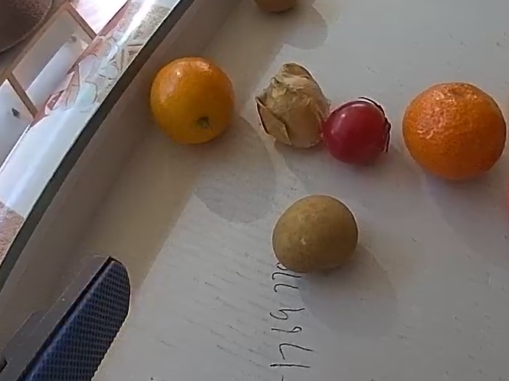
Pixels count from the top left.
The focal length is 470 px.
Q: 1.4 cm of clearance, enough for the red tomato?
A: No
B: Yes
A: A
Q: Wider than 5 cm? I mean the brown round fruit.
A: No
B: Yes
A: A
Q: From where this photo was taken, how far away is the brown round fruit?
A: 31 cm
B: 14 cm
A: B
